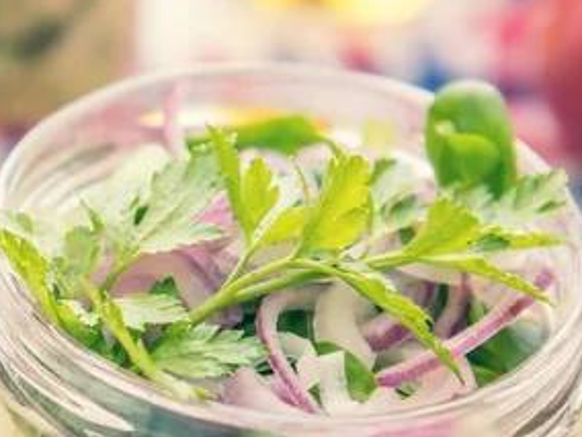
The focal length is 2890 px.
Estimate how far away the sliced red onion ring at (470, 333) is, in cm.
37.9
